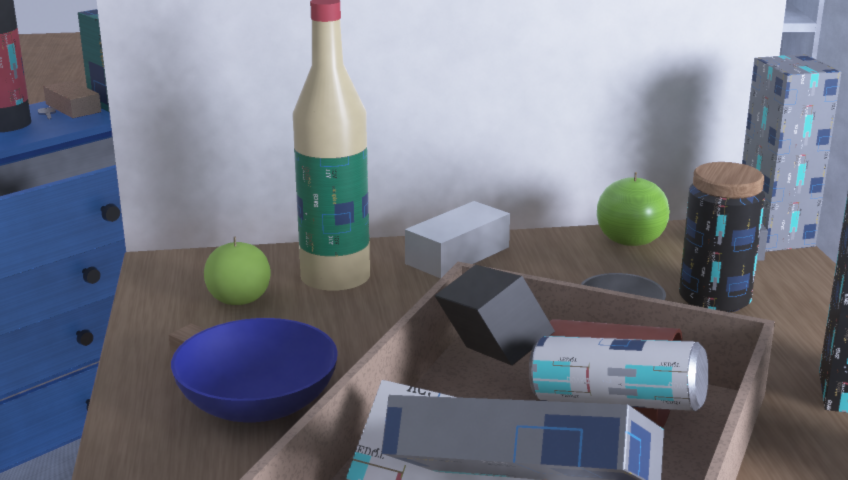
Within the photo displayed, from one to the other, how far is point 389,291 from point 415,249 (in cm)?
6.8

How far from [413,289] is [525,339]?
28.4 centimetres

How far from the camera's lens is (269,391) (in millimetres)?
1034

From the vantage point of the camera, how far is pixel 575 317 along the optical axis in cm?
107.7

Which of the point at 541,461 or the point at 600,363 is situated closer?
the point at 541,461

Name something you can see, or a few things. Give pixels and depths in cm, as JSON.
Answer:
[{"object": "jar", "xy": [722, 236], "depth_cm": 113.8}, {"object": "box", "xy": [523, 438], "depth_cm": 73.6}]

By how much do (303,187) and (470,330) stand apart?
0.286 meters

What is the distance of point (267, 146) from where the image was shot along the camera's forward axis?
1382mm

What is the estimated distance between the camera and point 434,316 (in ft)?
3.487

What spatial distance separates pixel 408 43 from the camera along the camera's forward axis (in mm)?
1354

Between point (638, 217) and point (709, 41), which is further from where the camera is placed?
point (709, 41)

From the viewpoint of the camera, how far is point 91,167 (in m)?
1.897

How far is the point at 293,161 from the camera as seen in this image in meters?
1.394

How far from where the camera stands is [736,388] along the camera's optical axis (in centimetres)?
103.6

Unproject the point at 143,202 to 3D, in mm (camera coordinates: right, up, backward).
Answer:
(-338, 45, -1389)

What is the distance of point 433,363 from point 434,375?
22 mm

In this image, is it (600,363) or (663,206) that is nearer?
(600,363)

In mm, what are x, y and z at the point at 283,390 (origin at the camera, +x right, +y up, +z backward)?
(-126, -135, -1036)
